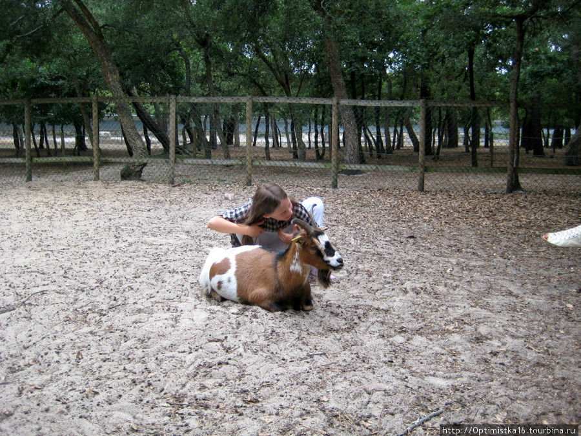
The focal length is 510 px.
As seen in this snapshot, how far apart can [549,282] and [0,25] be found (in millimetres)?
12624

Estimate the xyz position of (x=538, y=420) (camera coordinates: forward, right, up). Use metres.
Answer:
(2.63, 1.28, -1.04)

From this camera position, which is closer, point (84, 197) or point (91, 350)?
point (91, 350)

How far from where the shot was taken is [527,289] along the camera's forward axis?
15.4 feet

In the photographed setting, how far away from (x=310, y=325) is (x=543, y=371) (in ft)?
5.05

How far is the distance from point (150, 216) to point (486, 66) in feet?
42.6

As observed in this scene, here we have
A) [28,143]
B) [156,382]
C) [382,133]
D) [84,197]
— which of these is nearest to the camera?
[156,382]

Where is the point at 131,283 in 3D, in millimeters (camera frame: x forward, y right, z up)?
(4602, -1432, -593)

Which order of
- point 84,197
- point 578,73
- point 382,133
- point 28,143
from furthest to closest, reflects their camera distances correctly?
point 382,133 > point 578,73 > point 28,143 > point 84,197

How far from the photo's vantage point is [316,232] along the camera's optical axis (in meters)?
3.57

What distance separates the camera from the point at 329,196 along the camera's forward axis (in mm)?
9719

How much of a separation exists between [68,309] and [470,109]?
22.3 meters

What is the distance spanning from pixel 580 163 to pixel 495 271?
12944mm

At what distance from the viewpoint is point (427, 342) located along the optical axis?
3574 millimetres

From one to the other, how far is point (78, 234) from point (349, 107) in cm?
934

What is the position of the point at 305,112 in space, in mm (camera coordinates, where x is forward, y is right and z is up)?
(20484, 582, 4243)

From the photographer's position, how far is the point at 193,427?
100 inches

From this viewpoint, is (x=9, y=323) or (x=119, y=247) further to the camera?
(x=119, y=247)

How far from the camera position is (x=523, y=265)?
5.45 meters

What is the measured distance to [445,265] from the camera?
17.9ft

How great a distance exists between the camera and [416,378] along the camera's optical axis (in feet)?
10.0

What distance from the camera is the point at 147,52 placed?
49.6 feet

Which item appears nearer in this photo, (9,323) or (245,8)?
(9,323)
